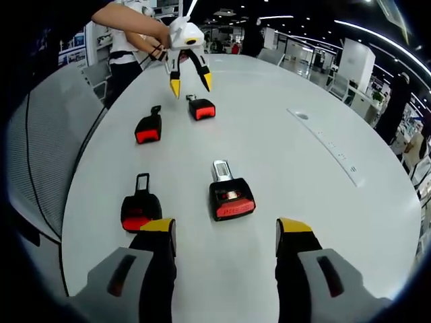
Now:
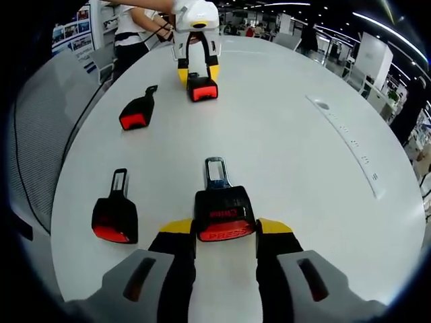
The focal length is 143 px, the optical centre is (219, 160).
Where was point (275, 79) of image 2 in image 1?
[261, 97]
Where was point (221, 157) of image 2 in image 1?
[225, 159]
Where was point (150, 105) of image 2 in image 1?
[159, 123]
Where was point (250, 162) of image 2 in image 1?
[245, 164]
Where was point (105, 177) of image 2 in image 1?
[125, 181]
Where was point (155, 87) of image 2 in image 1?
[159, 107]
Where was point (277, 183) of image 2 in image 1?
[267, 177]
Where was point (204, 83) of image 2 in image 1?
[202, 104]
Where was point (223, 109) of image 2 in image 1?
[220, 124]
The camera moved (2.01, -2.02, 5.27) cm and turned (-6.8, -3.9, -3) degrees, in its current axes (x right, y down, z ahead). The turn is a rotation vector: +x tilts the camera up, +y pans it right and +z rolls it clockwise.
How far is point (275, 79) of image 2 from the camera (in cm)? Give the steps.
Match in image 1: (261, 97)
Lens distortion: too large to triangulate
Estimated depth ≈ 32.4 cm
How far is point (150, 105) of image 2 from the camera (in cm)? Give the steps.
Match in image 1: (159, 123)
Lens distortion: too large to triangulate
Estimated depth ≈ 21.3 cm
